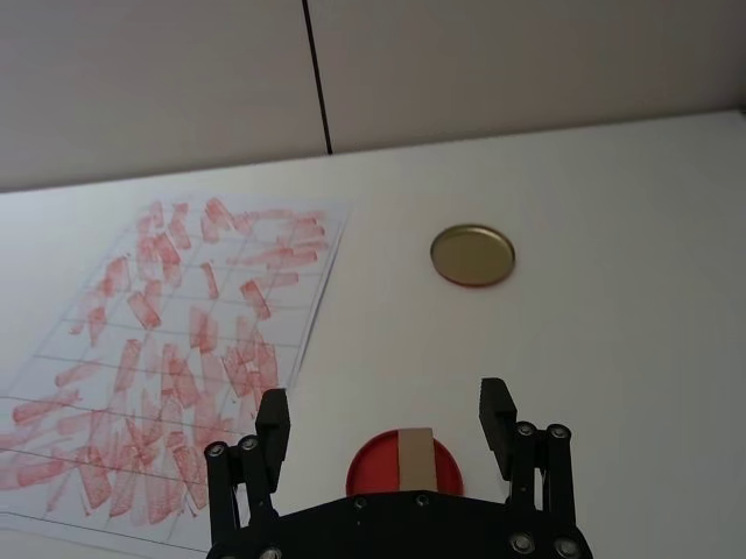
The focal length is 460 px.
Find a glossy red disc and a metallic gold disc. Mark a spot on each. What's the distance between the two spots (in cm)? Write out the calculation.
Glossy red disc: at (371, 462), depth ≈ 25.5 cm
Metallic gold disc: at (471, 255), depth ≈ 35.3 cm
Difference across the image ≈ 14.3 cm
Depth difference = 35.3 − 25.5 = 9.8 cm
Distance = √(difference across the image² + depth difference²) = √(14.3² + 9.8²) = 17.3 cm
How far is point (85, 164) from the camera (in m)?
0.456
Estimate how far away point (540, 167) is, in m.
0.423
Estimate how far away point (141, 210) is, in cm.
42.4
